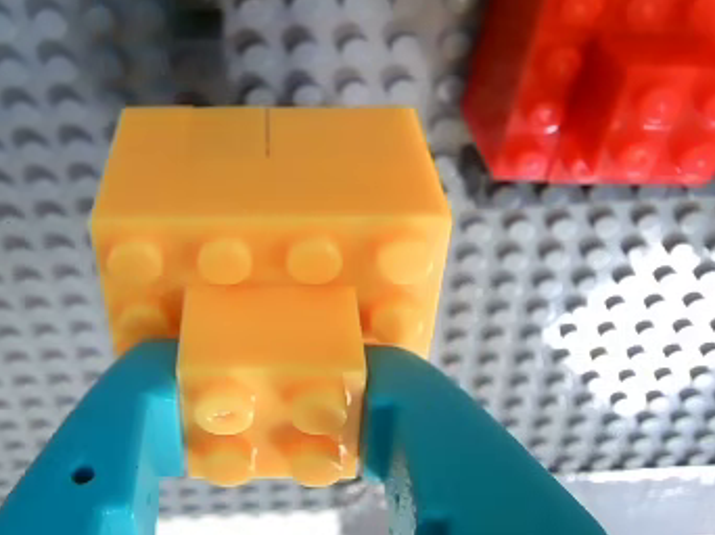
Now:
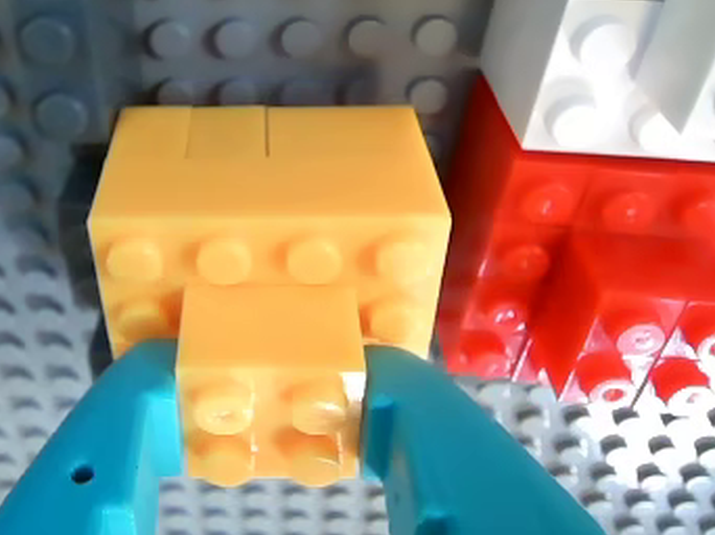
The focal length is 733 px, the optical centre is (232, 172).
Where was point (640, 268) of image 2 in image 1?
[659, 52]
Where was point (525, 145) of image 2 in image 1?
out of view
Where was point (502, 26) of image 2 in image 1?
out of view
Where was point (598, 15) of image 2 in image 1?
out of view
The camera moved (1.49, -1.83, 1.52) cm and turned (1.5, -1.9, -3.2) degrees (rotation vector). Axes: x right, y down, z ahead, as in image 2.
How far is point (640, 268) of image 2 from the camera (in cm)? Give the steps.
In image 1: (659, 52)
Lens distortion: small
Without the rotation = (659, 52) rotated by (-1.5, 1.9, 3.2) degrees = (696, 94)
Shift in y = 94 − 268 = -174 px
Pixels from centre = 94 − 172 = -78 px
Depth = (focal length × move down − pixels from centre × move ahead) ÷ shift = (733 × (-1.83) − (-78) × 1.52) ÷ (-174) = (-1341.39 − (-118.56)) ÷ (-174) = -1222.83 ÷ (-174) = 7.0 cm
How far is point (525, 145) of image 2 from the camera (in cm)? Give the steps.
In image 1: out of view, so can't triangulate
Depth ≈ 6.9 cm
